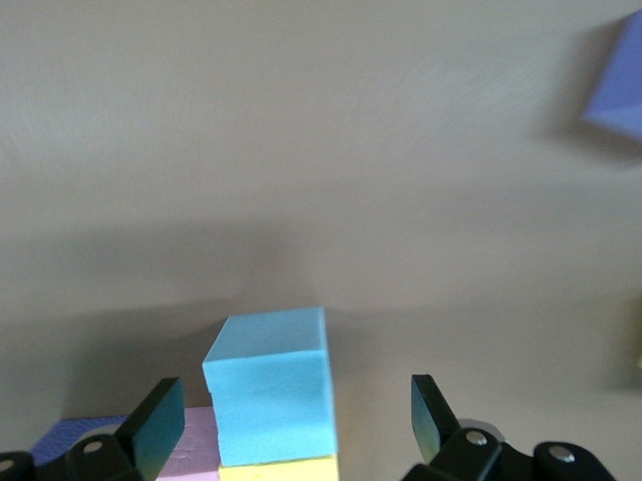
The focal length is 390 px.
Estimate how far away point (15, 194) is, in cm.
22.9
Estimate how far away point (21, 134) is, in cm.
22.3
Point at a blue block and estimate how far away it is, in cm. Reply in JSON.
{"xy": [266, 365], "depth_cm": 18.6}
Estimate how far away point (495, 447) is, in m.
0.100
